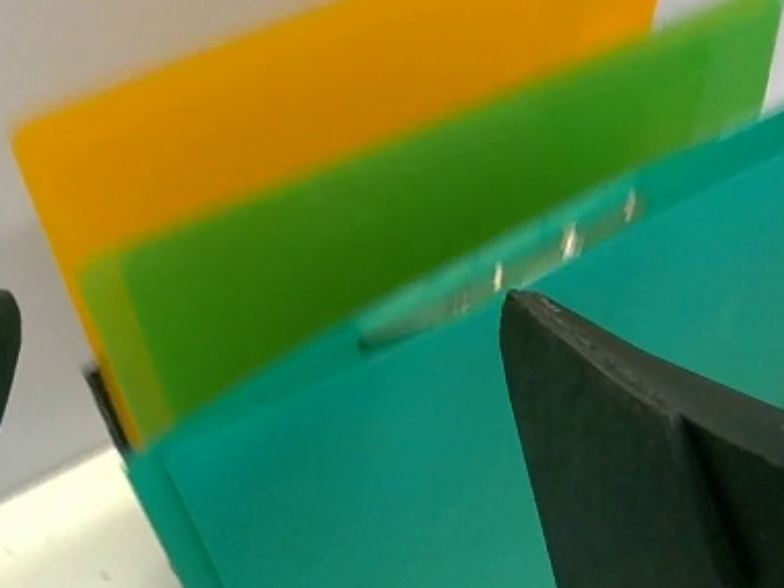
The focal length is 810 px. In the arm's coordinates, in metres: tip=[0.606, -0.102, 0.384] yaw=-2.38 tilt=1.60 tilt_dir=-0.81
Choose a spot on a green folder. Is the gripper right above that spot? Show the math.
Green folder: pixel (203, 300)
Spot straight below the gripper: (273, 460)
Gap right in the picture ≈ -0.019 m
Gap up in the picture ≈ 0.045 m
Picture right, in the arm's axes = (cos(yaw), sin(yaw)) = (cos(-2.38), sin(-2.38)) = (-0.724, -0.690)
Picture up, in the arm's axes = (-sin(yaw), cos(yaw)) = (0.690, -0.724)
Move = gap right · picture right + gap up · picture up = -0.019 · (-0.724, -0.690) + 0.045 · (0.690, -0.724) = (0.045, -0.019) m
Target = tip + move = (0.606, -0.102) + (0.045, -0.019) = (0.651, -0.121) m
Distance to move = √(0.045² + (-0.019)²) = 0.049 m
Lined up (within 0.02 m)? 0.049 ≥ 0.02, so no
